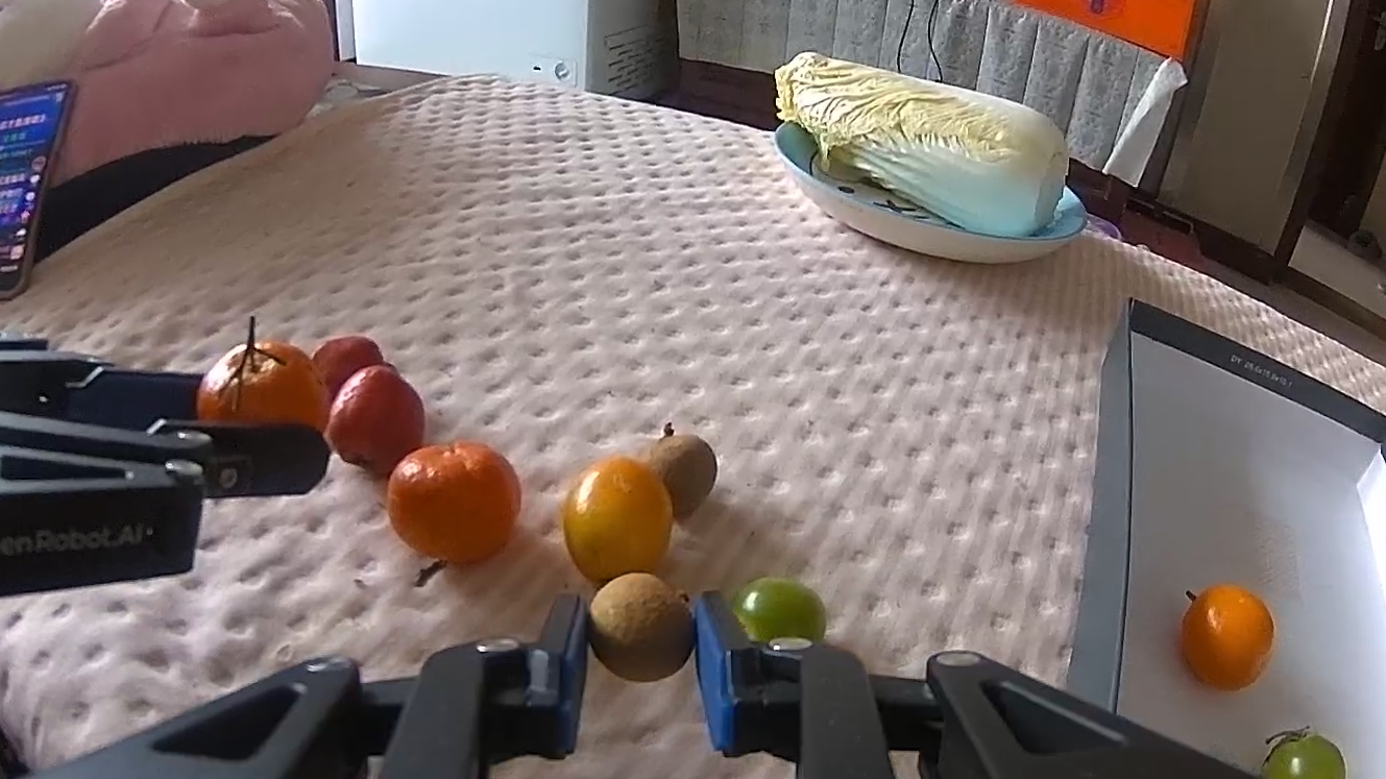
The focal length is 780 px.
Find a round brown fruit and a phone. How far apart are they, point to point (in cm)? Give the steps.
Round brown fruit: at (642, 627), depth: about 13.5 cm
Phone: at (2, 189), depth: about 35.5 cm
Difference across the image: about 44.8 cm
Depth difference = 35.5 - 13.5 = 22.0 cm
Distance = sqrt(difference across the image^2 + depth difference^2) = sqrt(44.8^2 + 22.0^2) = 49.9 cm
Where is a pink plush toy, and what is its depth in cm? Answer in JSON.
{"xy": [132, 53], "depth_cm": 40.7}
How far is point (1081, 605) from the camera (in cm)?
21.5
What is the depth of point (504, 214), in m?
0.42
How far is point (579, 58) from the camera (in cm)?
174.9
